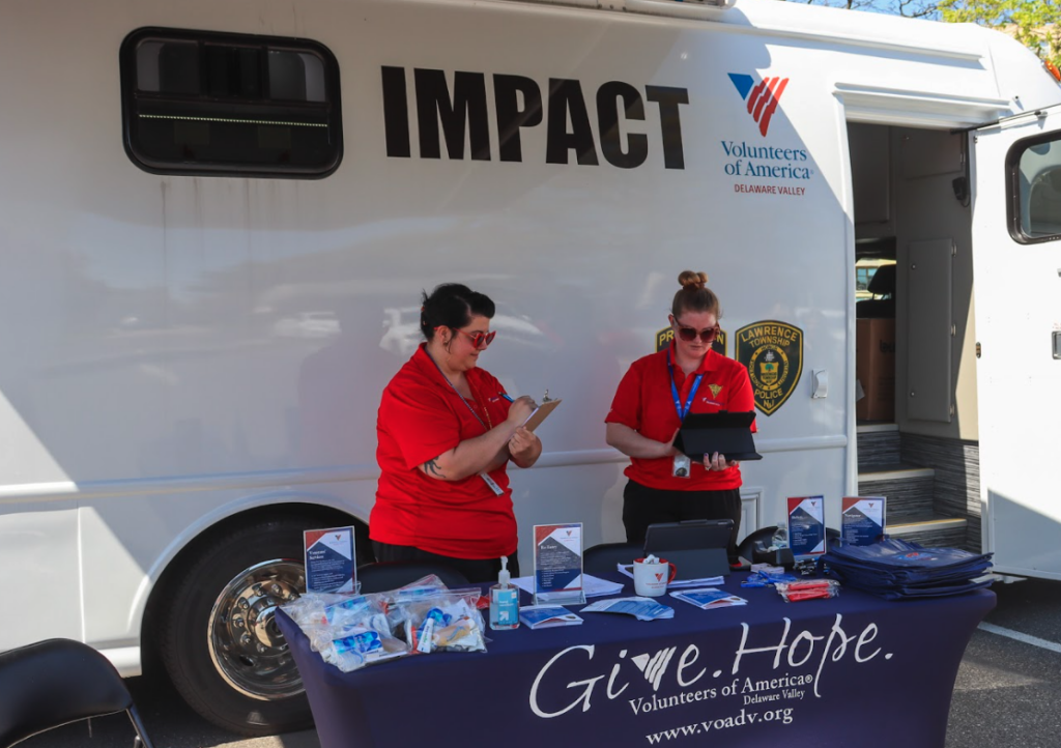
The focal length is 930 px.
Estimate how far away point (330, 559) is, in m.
2.562
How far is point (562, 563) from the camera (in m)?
2.645
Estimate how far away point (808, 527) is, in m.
3.086
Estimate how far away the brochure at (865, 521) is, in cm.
309.2
